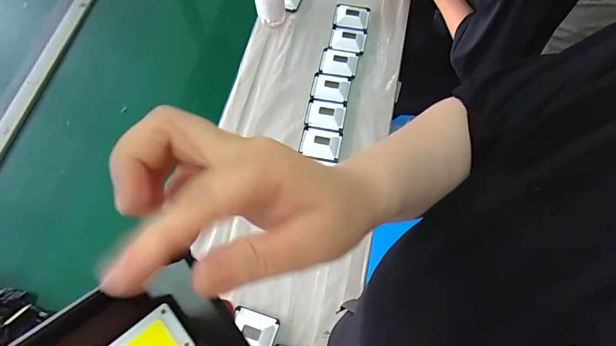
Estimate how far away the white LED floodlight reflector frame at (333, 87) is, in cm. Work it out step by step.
Edge pixels: (312, 86), (349, 92)
Real span: about 8.0 cm
Apparent span = sqrt((349 - 312)^2 + (92 - 86)^2) = 37 px
Focal length: about 370 px
Distance from the camera = focal length * real span / apparent span = 370 * 8.0 / 37 = 80.0 cm
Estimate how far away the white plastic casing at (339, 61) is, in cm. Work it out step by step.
Edge pixels: (320, 60), (357, 67)
Real span: about 8.0 cm
Apparent span = sqrt((357 - 320)^2 + (67 - 60)^2) = 38 px
Distance from the camera = focal length * real span / apparent span = 370 * 8.0 / 38 = 77.9 cm
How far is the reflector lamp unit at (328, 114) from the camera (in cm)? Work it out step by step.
Edge pixels: (306, 112), (344, 119)
Real span: about 7.9 cm
Apparent span = sqrt((344 - 306)^2 + (119 - 112)^2) = 39 px
Distance from the camera = focal length * real span / apparent span = 370 * 7.9 / 39 = 74.9 cm
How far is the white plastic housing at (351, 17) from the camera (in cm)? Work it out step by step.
Edge pixels: (334, 14), (369, 19)
Real span: about 8.0 cm
Apparent span = sqrt((369 - 334)^2 + (19 - 14)^2) = 35 px
Distance from the camera = focal length * real span / apparent span = 370 * 8.0 / 35 = 84.6 cm
